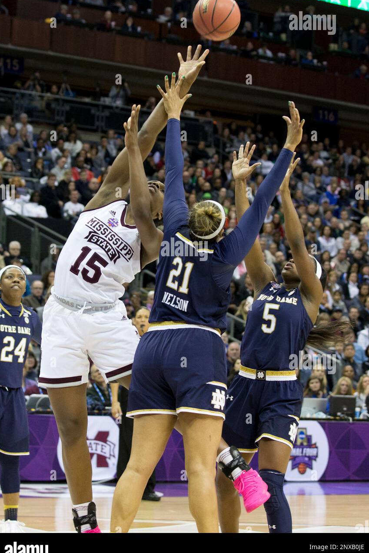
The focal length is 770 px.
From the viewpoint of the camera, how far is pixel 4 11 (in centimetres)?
2089

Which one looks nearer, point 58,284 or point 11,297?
point 58,284

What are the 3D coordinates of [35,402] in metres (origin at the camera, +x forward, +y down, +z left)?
(10.39, 1.69, 1.99)

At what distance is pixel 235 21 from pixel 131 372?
3450mm

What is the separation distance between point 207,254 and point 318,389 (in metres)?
8.81

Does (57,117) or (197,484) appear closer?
(197,484)

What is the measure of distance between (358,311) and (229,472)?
39.6 feet

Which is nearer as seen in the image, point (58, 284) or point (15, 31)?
point (58, 284)

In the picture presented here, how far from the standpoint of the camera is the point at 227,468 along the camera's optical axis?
191 inches

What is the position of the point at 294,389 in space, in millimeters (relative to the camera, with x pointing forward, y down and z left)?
(5457, 796, -775)

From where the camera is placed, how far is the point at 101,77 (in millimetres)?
23931

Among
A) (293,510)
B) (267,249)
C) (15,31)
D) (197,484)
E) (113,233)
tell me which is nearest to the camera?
(197,484)

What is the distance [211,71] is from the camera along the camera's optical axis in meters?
23.8

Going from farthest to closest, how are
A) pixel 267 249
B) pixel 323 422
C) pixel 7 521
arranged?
pixel 267 249 > pixel 323 422 > pixel 7 521

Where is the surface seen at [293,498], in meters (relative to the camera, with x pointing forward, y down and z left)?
(10.04, 2.87, -1.41)

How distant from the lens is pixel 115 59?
22.2 m

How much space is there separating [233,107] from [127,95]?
5.81 metres

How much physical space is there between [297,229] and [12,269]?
106 inches

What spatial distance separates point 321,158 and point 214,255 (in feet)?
67.1

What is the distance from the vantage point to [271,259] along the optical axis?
16.3 m

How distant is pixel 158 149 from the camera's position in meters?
19.1

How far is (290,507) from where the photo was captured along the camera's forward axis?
9048 millimetres

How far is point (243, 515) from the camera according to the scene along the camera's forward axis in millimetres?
8179
